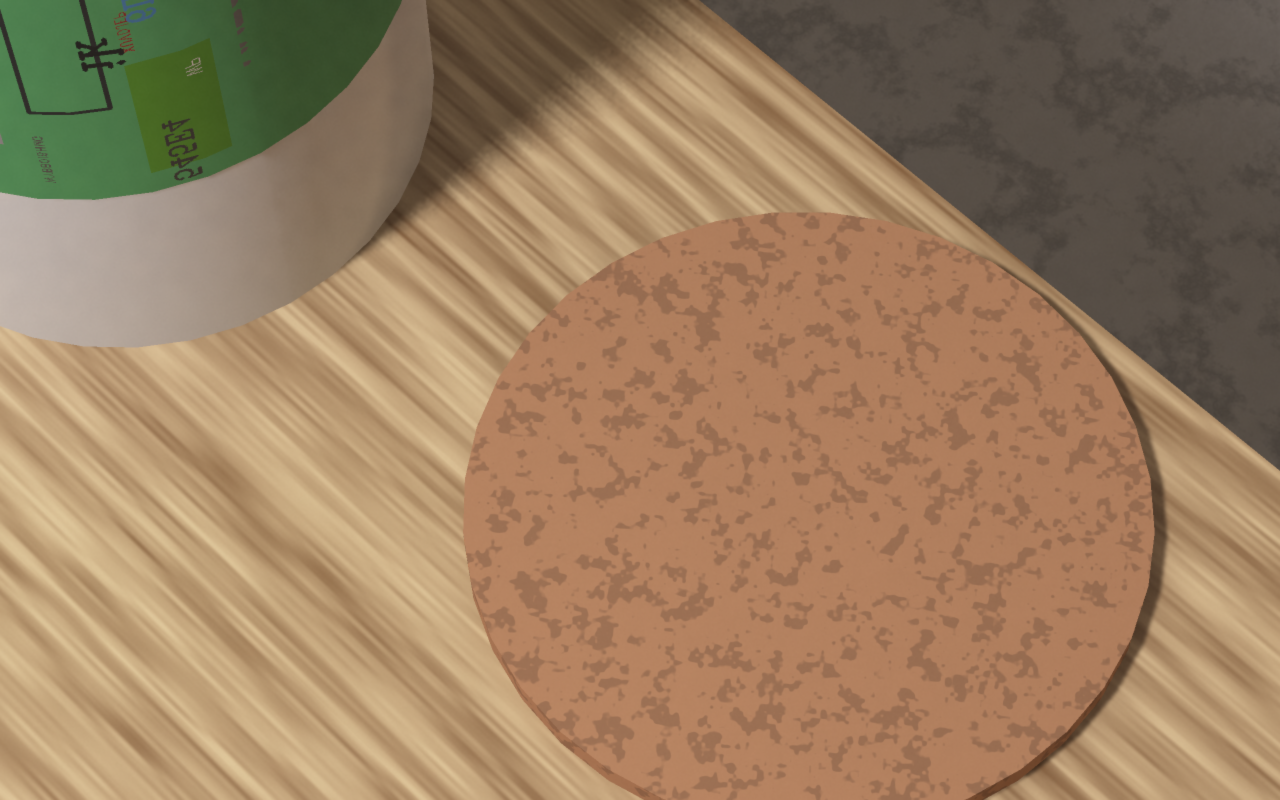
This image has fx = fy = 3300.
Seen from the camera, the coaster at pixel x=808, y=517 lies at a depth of 0.454 m.
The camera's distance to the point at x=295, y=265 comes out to 0.469 m.
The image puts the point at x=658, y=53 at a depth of 0.496 m.
